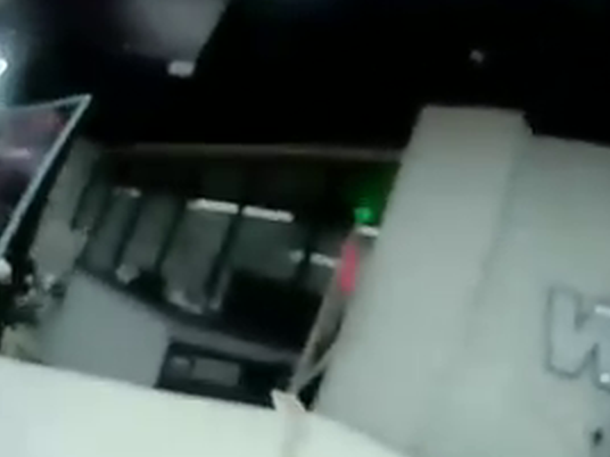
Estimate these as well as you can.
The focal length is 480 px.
- Pixel column 490, row 358 is how far from pixel column 258, row 389 in centimeters?
- 125 cm
- Estimate the distance between the camera and pixel column 490, row 358. Use centimeters.
- 231 cm
- Please determine how far apart pixel column 372, row 410 and pixel column 558, row 237 are. Use centimeters.
- 140 cm
- Which of the two, pixel column 563, row 178 or pixel column 251, row 171, is further from the camera?
- pixel column 251, row 171
- Quick one: depth of pixel column 558, row 237 in centimeters?
- 236 cm
- Report the depth value at pixel column 442, row 417. Use centimeters.
- 230 cm
- Estimate how far pixel column 251, row 171 lies from pixel column 442, row 417 in the physical scene. Use centimeters.
- 268 cm
- Please report the distance between the lens and pixel column 372, row 410. Use centimeters.
- 250 cm
